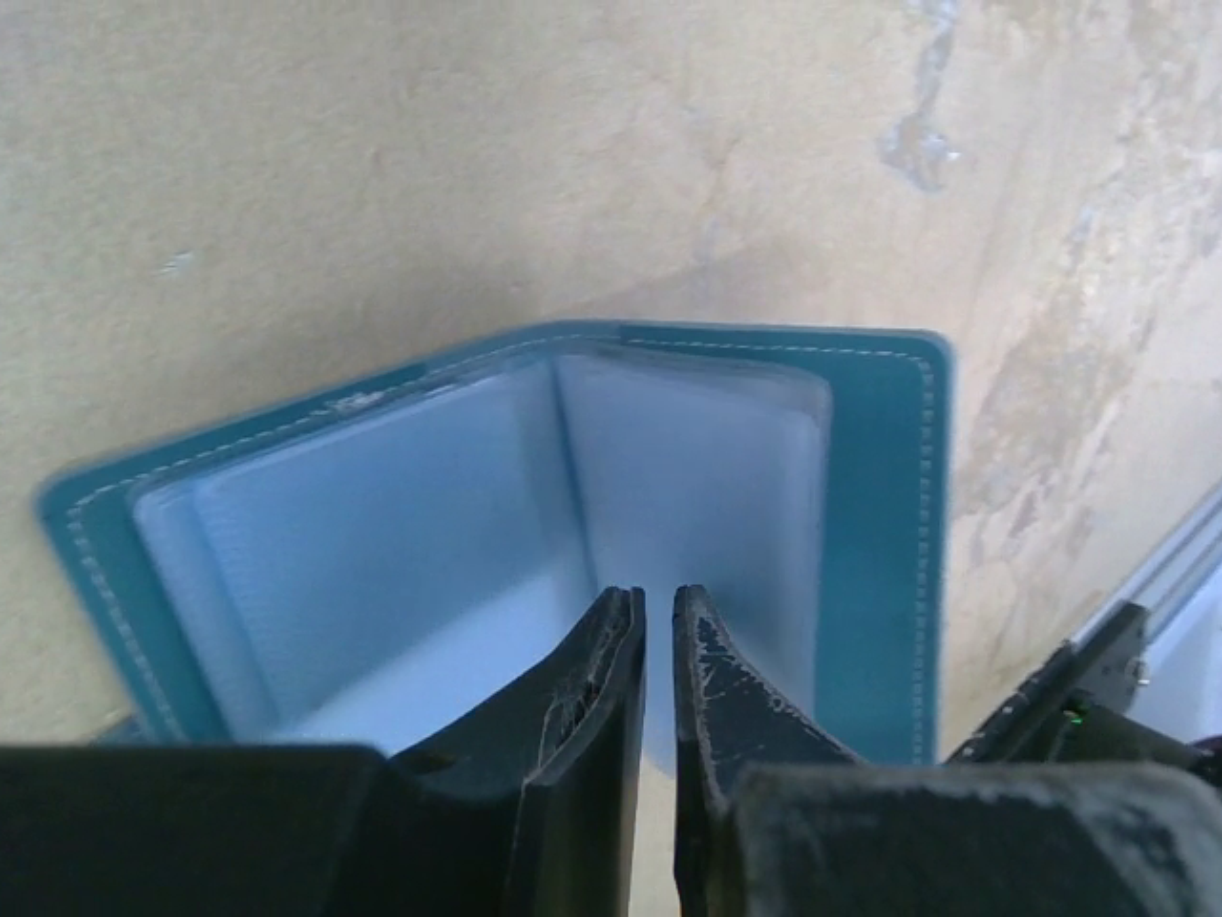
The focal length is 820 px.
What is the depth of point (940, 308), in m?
0.251
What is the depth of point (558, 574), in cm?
16.9
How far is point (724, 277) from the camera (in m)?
0.188
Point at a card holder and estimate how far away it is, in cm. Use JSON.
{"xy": [348, 553], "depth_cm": 13.7}
